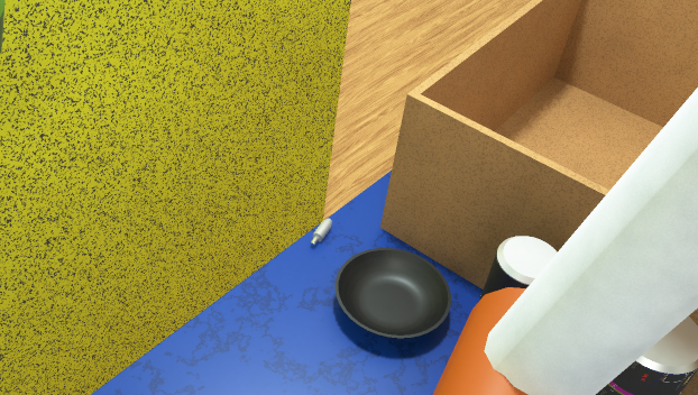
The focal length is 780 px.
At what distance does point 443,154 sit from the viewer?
713 millimetres

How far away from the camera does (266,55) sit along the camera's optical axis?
1.197m

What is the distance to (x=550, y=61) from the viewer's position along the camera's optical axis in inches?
39.62

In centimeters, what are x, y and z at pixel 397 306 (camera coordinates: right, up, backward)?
(4.6, -10.3, -73.7)

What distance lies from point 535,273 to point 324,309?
21.1 centimetres

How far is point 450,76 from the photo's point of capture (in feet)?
2.448

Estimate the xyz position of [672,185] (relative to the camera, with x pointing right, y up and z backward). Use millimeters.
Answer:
(134, 5, -330)

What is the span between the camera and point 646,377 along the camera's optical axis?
59.7 cm

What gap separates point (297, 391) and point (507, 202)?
246 millimetres

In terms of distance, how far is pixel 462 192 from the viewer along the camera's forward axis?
0.722 meters

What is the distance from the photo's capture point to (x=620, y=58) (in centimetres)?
99.1

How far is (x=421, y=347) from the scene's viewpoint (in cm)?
71.1

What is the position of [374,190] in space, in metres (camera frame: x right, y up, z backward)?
(0.028, 0.008, -0.859)

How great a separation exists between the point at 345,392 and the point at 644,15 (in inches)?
23.23

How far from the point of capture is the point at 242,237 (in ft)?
4.674
